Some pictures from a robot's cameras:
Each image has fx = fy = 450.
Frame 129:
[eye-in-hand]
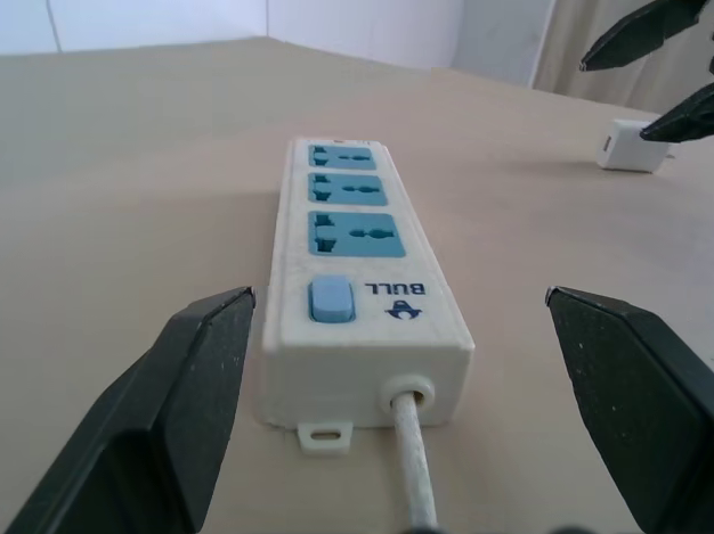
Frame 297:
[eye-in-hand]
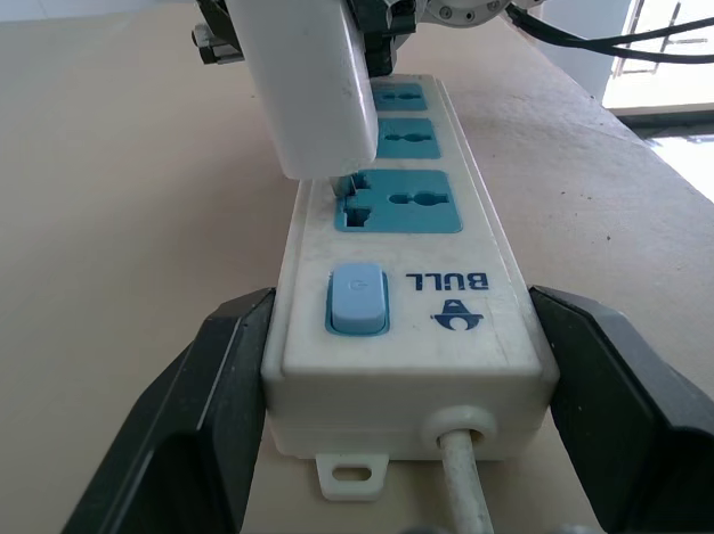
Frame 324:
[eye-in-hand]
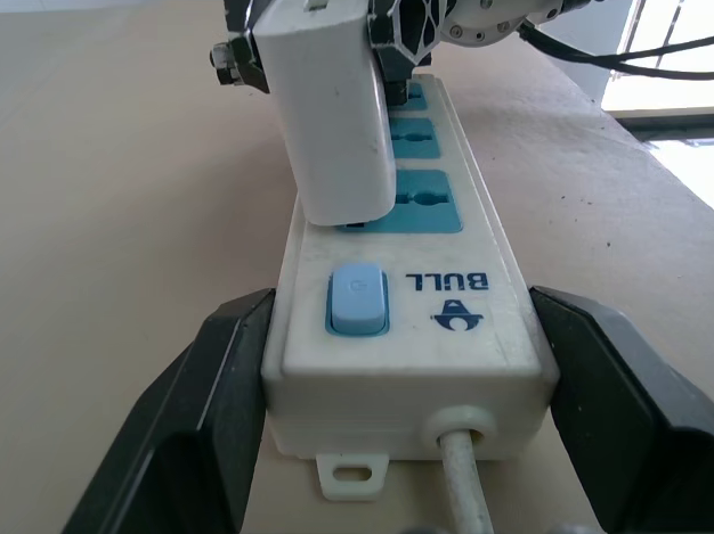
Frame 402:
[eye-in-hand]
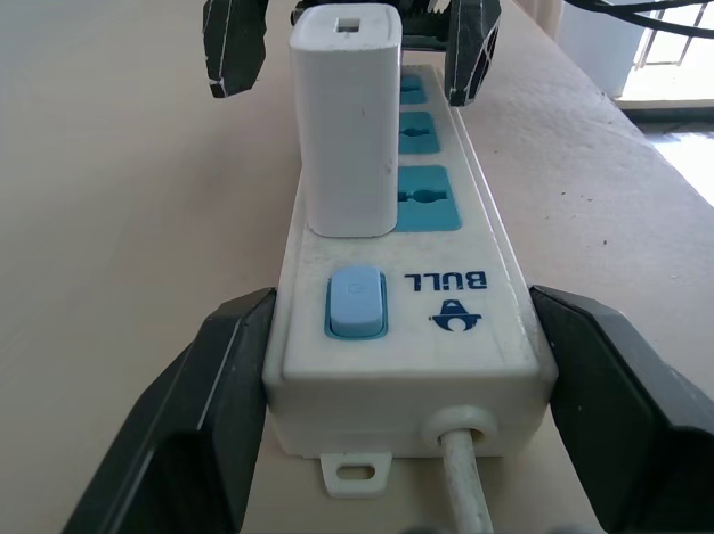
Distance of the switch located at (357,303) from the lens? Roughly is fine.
Around 94 mm.
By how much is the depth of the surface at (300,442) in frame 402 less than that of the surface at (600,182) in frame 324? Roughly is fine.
92 mm.
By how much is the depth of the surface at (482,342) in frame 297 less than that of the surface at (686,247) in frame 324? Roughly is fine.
69 mm.
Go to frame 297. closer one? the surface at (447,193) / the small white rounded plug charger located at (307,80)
The small white rounded plug charger located at (307,80).
